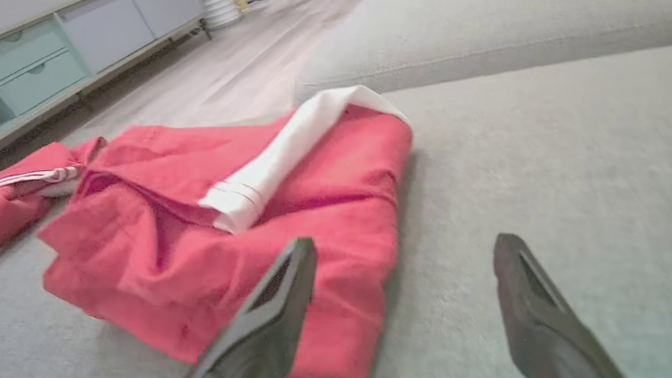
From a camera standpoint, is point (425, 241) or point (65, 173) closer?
point (425, 241)

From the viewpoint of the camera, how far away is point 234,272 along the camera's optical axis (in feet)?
0.535

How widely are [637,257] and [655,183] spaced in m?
0.045

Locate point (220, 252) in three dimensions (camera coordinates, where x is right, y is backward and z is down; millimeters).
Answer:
(-41, -165, 23)

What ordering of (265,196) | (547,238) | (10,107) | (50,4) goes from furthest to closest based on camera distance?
1. (50,4)
2. (10,107)
3. (265,196)
4. (547,238)

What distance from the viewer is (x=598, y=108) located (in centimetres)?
23.3

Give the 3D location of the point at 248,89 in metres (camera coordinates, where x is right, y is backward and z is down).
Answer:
(-0.355, -1.923, -0.411)

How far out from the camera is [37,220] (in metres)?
0.402

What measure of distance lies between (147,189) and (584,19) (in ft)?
1.559

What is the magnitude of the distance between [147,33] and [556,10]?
2.702 meters

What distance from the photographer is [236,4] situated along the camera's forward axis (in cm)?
357.7

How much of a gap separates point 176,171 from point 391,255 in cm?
11.1

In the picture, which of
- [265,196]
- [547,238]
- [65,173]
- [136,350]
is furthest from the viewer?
[65,173]

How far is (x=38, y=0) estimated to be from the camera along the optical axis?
2481 millimetres

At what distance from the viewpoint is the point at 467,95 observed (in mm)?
315

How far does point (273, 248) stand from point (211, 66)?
2.496 m

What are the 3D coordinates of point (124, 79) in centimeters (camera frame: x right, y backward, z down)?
(-128.2, -292.6, -66.5)

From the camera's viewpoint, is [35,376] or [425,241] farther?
[35,376]

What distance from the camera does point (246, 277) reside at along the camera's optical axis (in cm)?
16.1

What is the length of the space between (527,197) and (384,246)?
0.073 metres

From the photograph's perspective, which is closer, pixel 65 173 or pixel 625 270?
pixel 625 270

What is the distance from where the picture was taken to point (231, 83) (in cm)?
208.2

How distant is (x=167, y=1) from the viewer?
289.8 cm
